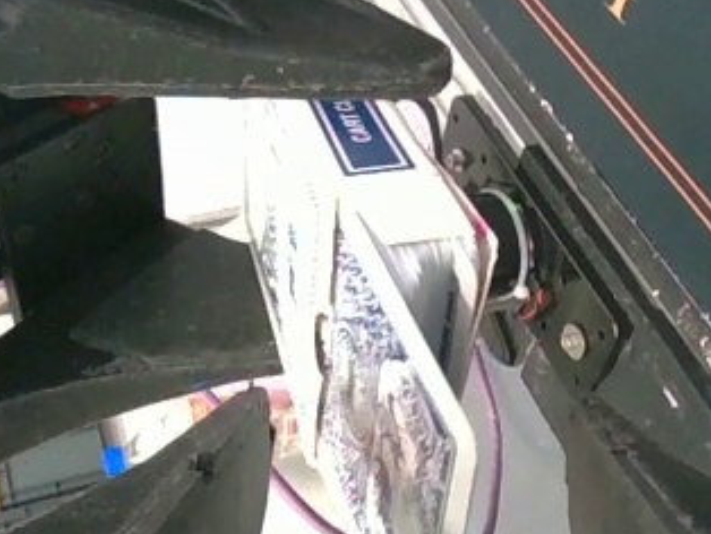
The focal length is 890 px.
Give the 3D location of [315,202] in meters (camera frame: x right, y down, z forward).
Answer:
(-0.007, -0.011, 0.154)

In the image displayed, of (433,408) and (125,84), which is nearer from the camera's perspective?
(433,408)

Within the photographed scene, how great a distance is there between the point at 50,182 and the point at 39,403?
49 millimetres

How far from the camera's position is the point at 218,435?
122 mm

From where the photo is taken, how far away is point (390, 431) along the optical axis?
0.133 m

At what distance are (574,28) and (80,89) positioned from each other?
0.330m

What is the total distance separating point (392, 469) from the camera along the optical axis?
13.5 centimetres

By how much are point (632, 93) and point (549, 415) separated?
0.694 ft

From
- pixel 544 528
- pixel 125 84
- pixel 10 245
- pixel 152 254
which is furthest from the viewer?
pixel 544 528

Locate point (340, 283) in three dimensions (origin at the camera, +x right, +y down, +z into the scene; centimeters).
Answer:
(-0.2, 0.3, 14.6)

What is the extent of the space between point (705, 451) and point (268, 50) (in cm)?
32.9

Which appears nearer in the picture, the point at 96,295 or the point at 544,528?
the point at 96,295

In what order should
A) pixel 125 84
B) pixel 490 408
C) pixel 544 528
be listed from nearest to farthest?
pixel 125 84, pixel 544 528, pixel 490 408

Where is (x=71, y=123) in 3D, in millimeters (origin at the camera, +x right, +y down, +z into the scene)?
(-62, -32, 202)

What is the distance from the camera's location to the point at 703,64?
0.355 meters

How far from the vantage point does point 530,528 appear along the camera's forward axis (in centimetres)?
57.8

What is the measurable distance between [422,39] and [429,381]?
7.6cm

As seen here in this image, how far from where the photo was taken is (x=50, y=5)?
0.144 metres

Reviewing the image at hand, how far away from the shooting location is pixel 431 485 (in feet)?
0.399

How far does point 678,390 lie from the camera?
41.5 cm

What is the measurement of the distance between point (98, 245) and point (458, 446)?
0.443 ft

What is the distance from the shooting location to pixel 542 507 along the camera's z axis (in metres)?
0.559

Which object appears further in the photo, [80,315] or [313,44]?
[80,315]
